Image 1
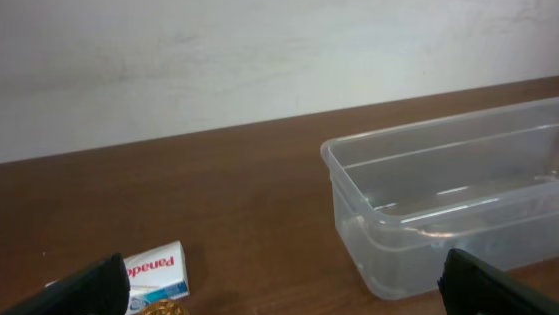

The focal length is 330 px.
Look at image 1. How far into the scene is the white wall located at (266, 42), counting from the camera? 22.3 inches
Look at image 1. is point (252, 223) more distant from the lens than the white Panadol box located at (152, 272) yes
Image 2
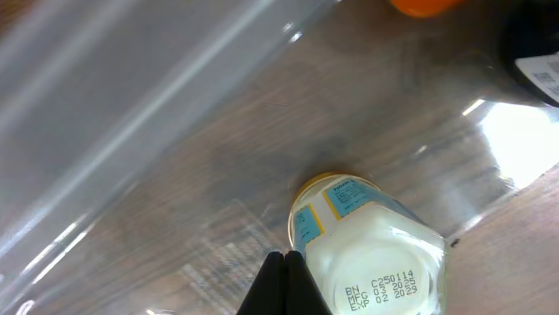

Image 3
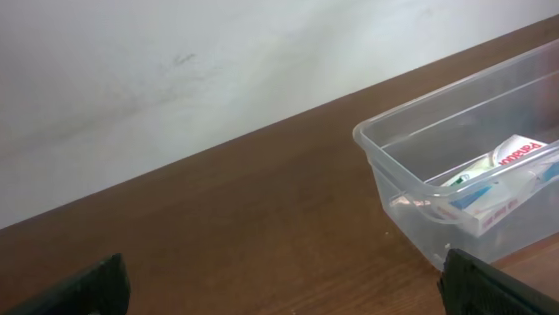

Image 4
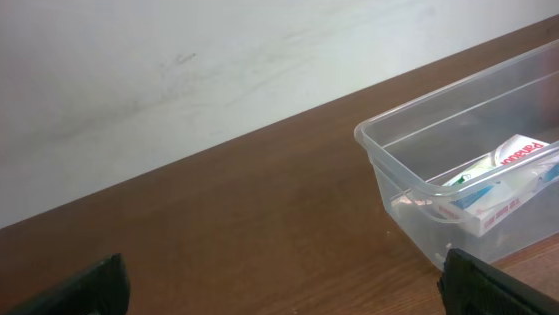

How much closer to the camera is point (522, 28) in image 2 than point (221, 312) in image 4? 7.6 inches
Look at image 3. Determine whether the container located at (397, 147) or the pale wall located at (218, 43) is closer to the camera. the container
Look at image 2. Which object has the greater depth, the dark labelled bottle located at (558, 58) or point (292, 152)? point (292, 152)
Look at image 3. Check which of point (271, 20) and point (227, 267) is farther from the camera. point (271, 20)
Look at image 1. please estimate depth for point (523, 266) 11.2 inches
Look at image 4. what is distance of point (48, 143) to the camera 22.7 inches
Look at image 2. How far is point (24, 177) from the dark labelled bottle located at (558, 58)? 7.8 inches
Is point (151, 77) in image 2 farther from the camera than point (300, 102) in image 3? no
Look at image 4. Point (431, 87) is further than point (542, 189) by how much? 12.6 inches
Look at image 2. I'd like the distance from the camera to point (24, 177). 5.3 inches
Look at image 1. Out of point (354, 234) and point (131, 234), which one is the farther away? point (131, 234)
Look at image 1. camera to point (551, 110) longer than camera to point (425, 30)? no
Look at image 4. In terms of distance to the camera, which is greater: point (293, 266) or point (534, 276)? point (293, 266)
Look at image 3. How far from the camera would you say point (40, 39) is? 19.9 inches
